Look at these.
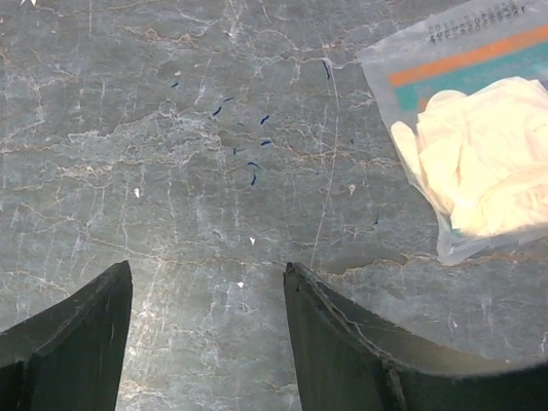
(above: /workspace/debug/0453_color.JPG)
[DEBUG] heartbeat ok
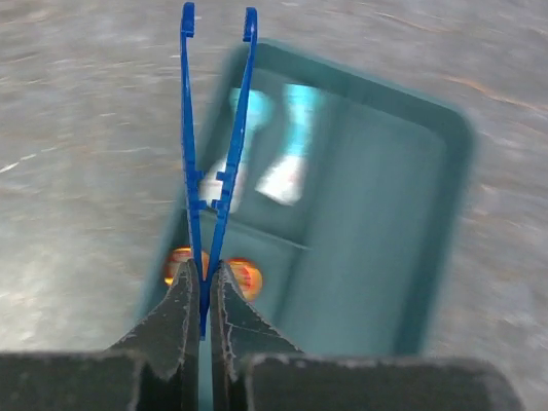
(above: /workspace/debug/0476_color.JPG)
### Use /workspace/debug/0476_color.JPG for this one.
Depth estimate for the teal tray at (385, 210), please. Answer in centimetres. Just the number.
28.6

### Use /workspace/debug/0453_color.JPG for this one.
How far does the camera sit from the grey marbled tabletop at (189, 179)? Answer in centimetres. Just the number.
24.8

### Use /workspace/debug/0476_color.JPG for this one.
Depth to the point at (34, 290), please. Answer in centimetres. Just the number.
23.7

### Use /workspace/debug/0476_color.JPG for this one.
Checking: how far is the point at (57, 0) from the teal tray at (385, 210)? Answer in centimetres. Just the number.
24.3

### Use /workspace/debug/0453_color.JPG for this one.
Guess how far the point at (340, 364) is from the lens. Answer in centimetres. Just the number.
8.7

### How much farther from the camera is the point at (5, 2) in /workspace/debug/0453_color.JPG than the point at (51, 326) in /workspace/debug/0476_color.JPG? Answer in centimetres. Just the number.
4.8

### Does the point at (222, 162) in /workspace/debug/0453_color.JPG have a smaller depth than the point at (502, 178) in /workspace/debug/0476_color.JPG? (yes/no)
yes

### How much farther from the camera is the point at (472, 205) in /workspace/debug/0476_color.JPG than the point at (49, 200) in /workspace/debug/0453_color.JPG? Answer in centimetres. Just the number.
4.4

